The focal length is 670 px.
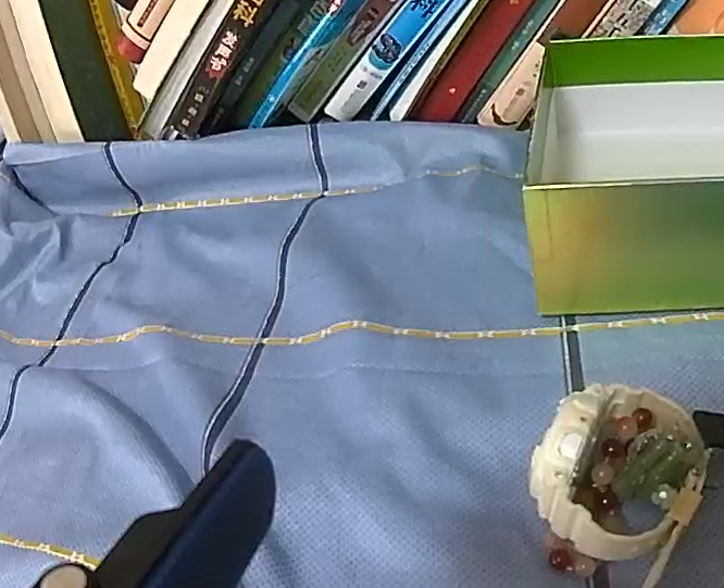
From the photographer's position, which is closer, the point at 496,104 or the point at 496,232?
the point at 496,232

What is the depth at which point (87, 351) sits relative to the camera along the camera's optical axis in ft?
1.299

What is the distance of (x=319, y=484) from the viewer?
0.272m

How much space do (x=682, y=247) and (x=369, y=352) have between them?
6.15 inches

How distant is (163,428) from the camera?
32.1 centimetres

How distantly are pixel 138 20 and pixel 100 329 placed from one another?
239 millimetres

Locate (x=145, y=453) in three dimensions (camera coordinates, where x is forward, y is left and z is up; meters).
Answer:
(0.305, 0.108, -0.076)

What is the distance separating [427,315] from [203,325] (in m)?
0.135

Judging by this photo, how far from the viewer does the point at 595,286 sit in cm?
29.6

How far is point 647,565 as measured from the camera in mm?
203

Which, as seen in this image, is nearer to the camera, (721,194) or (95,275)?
(721,194)

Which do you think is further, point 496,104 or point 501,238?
point 496,104

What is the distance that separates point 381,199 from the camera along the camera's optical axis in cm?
44.0

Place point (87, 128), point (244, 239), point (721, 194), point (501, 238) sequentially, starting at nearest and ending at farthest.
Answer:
point (721, 194)
point (501, 238)
point (244, 239)
point (87, 128)

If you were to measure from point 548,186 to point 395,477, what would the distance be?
137mm

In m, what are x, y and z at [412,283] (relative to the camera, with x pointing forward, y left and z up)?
(0.365, -0.028, 0.006)

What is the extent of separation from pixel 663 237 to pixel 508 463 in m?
0.119

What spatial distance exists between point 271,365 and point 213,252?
0.134 m

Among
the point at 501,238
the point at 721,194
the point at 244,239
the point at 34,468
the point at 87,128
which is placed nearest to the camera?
the point at 721,194

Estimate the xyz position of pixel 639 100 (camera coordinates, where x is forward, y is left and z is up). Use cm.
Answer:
(42.2, -18.9, 13.6)

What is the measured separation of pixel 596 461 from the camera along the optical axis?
216 millimetres

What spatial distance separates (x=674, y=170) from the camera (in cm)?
39.0

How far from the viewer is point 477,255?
37.2 cm
